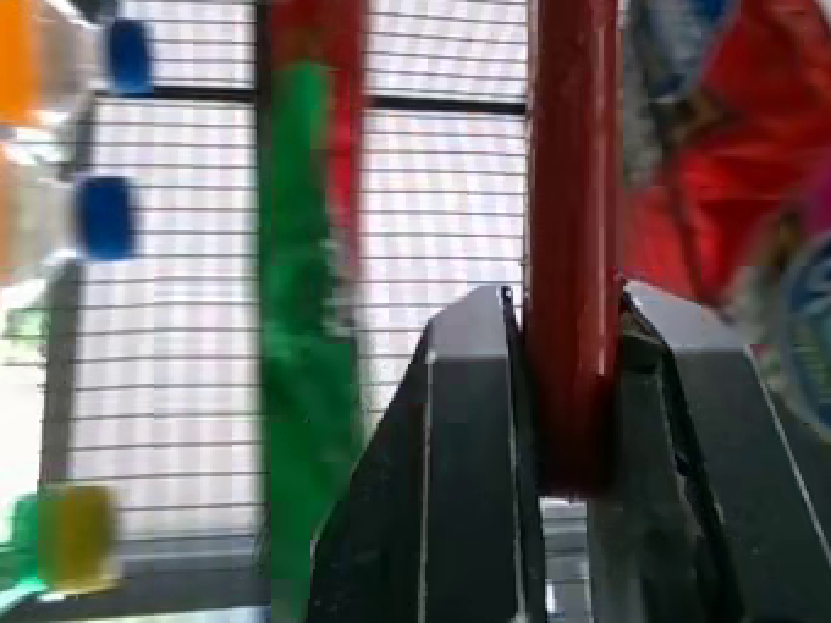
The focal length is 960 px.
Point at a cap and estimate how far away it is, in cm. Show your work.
Location: (128, 42)
Edge pixels: (128, 18), (128, 96)
Apparent size = 96 - 18 = 78 px
Physical size ≈ 3.3 cm
Distance from the camera = focal length × physical size / apparent size = 960 × 3.3 / 78 = 40.6 cm
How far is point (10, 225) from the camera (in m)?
0.312
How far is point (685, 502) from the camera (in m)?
0.066
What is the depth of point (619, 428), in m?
0.075
